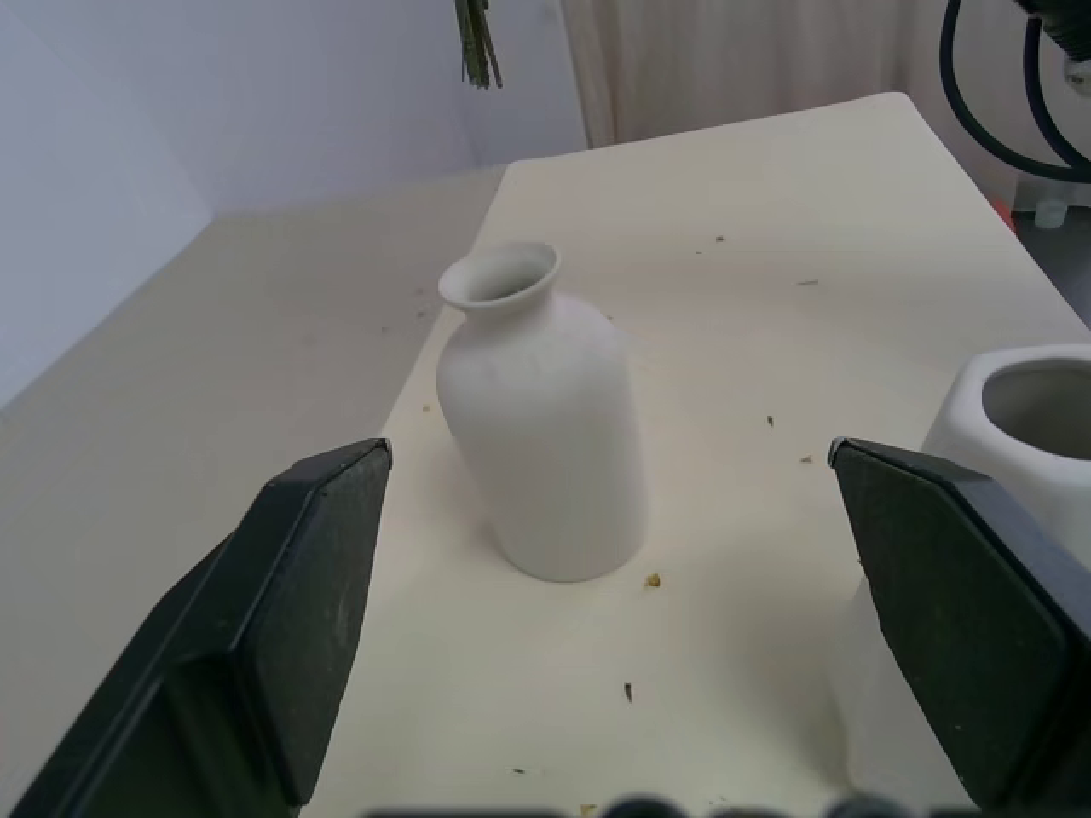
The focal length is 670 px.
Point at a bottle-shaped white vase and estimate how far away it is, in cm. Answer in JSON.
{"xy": [541, 426], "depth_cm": 24.7}
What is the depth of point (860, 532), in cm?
9.9
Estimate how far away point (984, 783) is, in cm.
6.9
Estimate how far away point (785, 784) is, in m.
0.22
